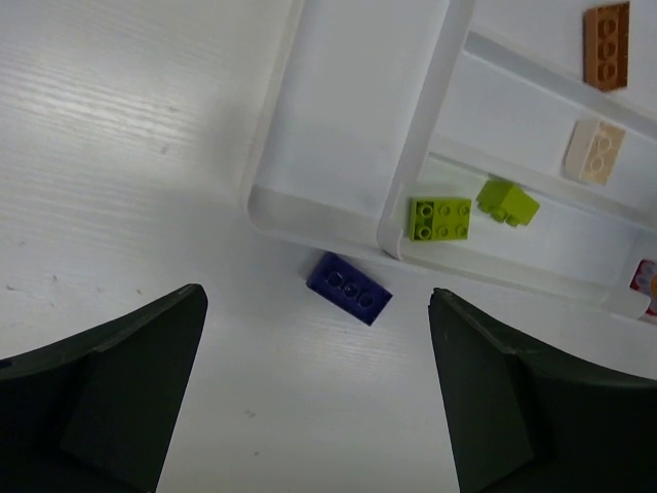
<question>Would sliding the yellow-green lego at x=438, y=220 rightward in the image start closing the horizontal gap to the dark blue-purple lego at x=334, y=279?</question>
<answer>no</answer>
<question>To separate the yellow-green lego at x=438, y=220 from the gripper, is it good advice to move the yellow-green lego at x=438, y=220 toward the camera image's left?</question>
<answer>no</answer>
